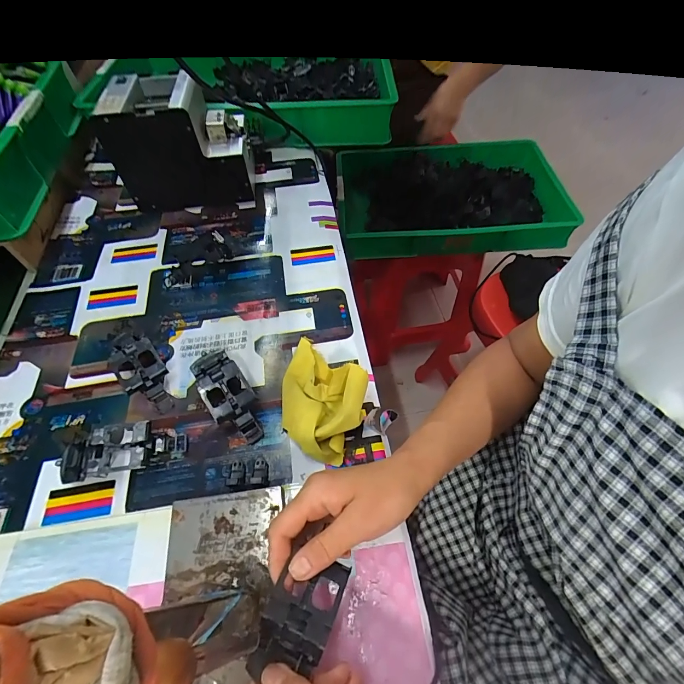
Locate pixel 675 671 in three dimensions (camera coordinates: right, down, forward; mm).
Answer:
(187, 185, 198)

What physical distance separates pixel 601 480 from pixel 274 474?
0.873 ft

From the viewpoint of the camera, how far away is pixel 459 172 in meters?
0.882

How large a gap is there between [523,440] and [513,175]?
84.8 centimetres

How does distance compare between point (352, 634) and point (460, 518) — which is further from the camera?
point (460, 518)

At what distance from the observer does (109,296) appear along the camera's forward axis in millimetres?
468

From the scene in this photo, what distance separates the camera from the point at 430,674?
0.264 meters

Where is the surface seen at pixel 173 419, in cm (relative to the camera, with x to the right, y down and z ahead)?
(-18.1, 8.3, 37.9)

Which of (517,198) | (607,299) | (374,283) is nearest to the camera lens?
(607,299)

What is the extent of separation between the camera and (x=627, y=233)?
21.6 cm

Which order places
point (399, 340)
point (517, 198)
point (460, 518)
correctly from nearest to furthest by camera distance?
point (460, 518)
point (517, 198)
point (399, 340)

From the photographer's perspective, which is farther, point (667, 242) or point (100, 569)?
point (100, 569)

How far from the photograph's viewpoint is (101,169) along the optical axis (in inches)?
24.05

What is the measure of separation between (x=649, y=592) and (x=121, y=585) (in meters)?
0.379

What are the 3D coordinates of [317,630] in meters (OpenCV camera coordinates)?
(-0.016, 0.190, 0.234)

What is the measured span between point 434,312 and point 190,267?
1.187 metres

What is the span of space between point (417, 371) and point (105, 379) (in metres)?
0.988

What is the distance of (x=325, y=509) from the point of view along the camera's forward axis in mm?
262

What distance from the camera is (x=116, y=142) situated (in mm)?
463

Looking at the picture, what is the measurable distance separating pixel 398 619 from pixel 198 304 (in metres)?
0.401

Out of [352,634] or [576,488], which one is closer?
[576,488]

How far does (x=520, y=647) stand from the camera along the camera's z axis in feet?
1.079

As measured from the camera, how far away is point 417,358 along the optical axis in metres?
1.223
